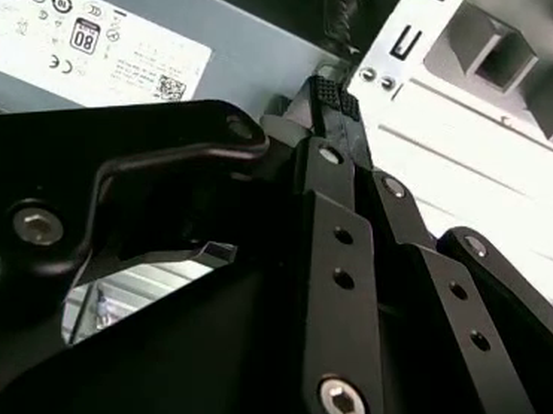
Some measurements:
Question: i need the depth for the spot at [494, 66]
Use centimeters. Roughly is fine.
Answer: 34 cm.

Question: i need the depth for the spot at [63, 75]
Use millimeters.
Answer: 212 mm.

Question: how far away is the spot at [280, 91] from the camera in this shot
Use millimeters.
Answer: 211 mm.

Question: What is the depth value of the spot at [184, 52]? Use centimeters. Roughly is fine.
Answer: 20 cm.

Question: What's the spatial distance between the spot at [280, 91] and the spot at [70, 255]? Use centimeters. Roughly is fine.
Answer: 15 cm.

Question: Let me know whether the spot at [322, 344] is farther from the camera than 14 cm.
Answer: No.

